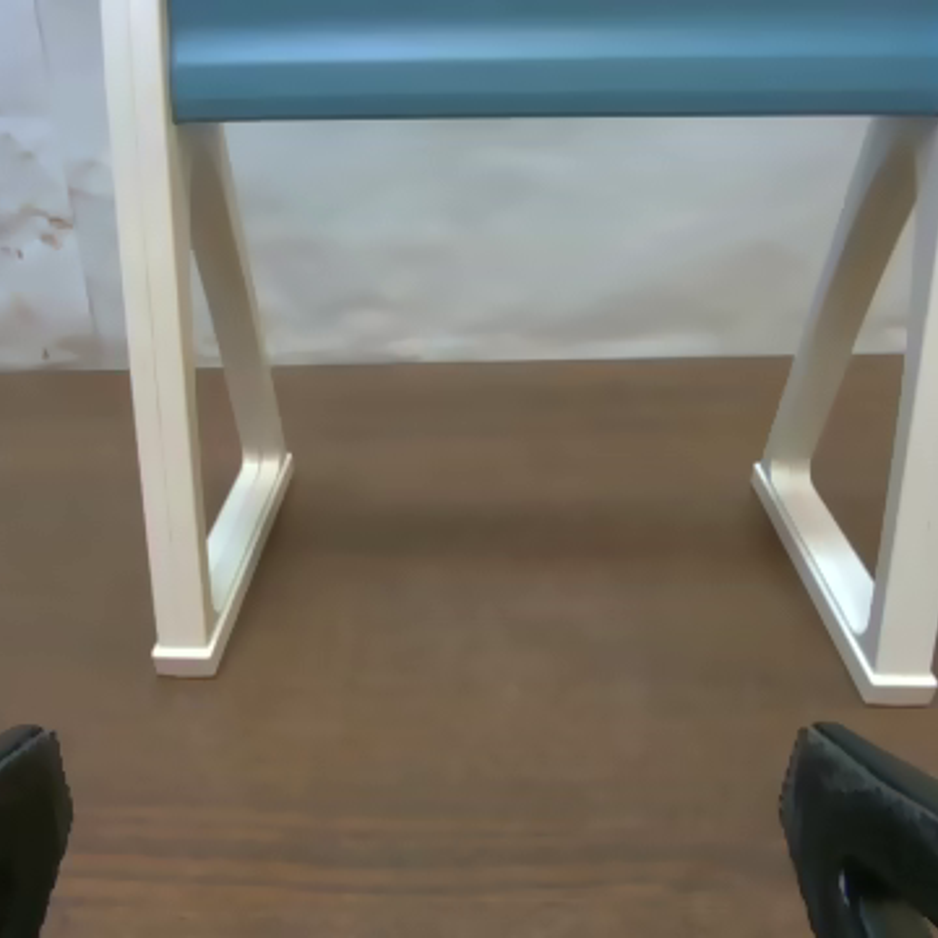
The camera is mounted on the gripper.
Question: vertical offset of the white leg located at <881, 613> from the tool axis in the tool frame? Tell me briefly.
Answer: Shift 5 inches down.

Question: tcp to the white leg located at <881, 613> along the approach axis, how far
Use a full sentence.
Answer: For the fingertips to be even with the white leg located at <881, 613>, the arm must advance 7 inches.

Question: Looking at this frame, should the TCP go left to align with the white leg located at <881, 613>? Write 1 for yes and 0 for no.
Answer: 0

